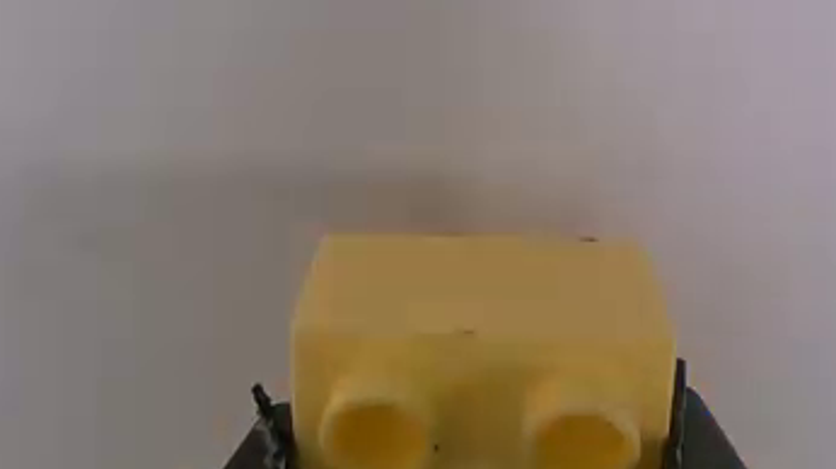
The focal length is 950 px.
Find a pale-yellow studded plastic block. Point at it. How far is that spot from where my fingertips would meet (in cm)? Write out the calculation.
Where the fingertips would meet: at (431, 458), depth ~ 9.5 cm
Pale-yellow studded plastic block: at (484, 378), depth ~ 8.0 cm
Ahead = object depth - fingertip depth = 8.0 - 9.5 = -1.5 cm
Right of the fingertips ~ 0.4 cm
Down from the fingertips ~ -1.2 cm
Straight-line distance = sqrt(ahead**2 + right**2 + down**2) = sqrt((-1.5)**2 + 0.4**2 + (-1.2)**2) = 2.0 cm
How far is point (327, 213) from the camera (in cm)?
11.3
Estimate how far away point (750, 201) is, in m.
0.11
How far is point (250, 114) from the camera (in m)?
0.11
